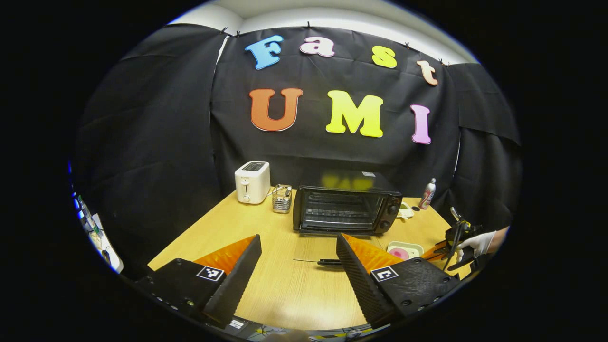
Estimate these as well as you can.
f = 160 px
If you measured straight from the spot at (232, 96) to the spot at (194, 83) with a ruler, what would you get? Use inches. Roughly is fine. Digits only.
10
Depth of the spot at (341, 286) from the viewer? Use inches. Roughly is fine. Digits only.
10
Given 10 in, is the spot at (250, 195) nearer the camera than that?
Nope
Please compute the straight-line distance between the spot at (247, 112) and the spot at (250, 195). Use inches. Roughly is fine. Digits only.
21
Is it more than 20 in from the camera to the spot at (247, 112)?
Yep
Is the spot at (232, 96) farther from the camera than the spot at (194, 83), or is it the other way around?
spot at (232, 96)
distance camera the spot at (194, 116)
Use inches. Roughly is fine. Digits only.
23
